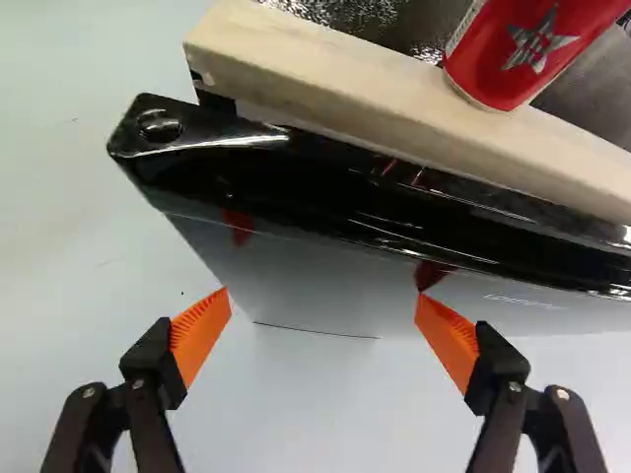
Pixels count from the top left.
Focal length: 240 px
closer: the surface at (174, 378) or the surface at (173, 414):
the surface at (174, 378)
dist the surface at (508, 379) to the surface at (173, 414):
84.7 centimetres
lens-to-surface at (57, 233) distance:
76.4 centimetres
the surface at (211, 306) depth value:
15.3 centimetres
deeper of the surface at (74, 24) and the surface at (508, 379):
the surface at (74, 24)
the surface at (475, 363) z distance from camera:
11.4 centimetres
